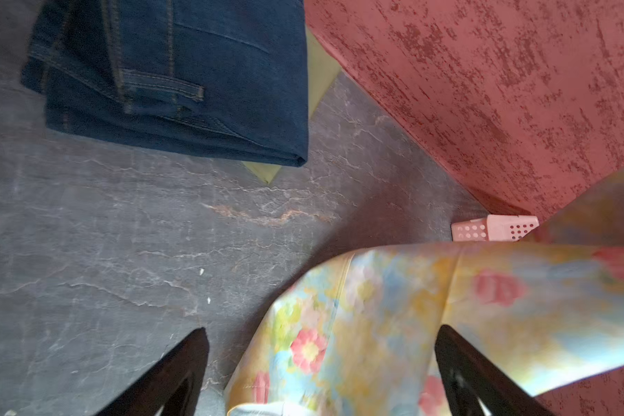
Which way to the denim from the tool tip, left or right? left
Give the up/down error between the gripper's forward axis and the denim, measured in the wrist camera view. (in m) up by 0.091
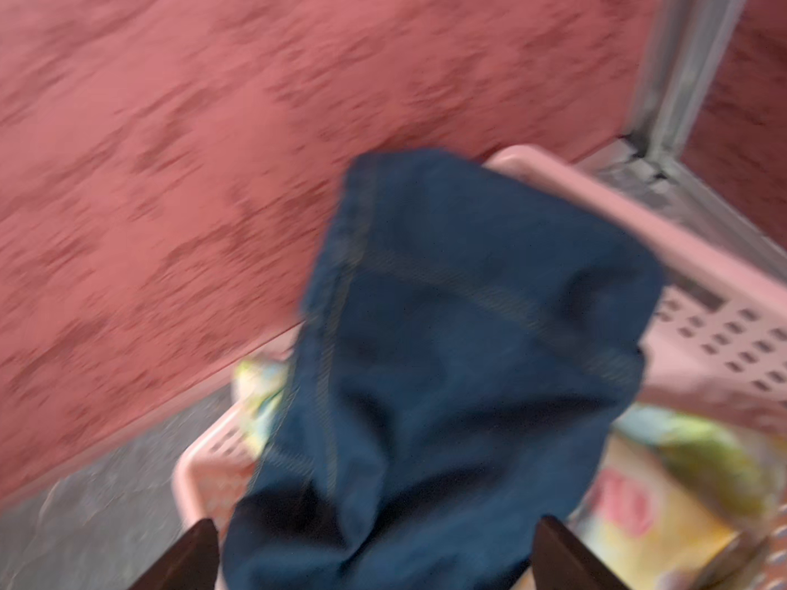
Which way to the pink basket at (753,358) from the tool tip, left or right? right
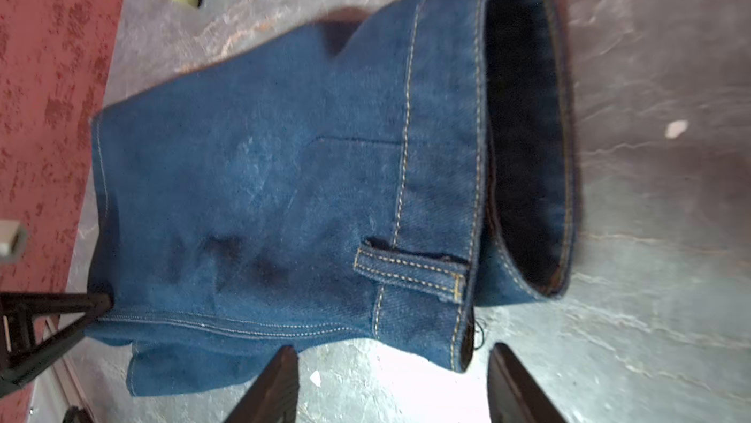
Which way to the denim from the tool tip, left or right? left
